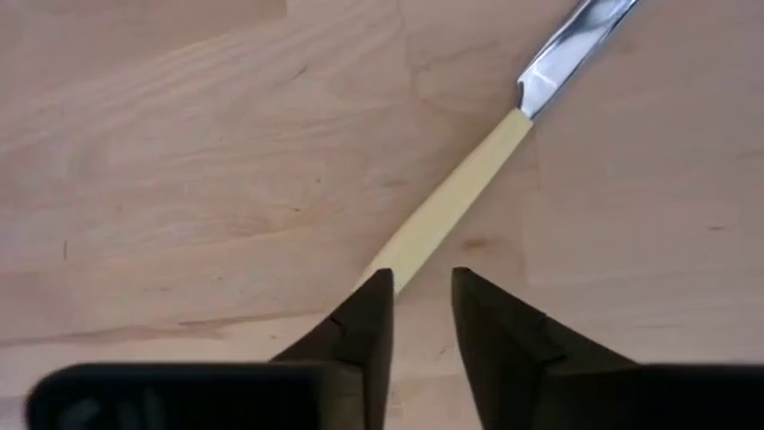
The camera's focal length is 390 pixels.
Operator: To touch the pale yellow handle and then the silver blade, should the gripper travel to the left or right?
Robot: right
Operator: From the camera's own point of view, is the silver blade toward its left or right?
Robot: right
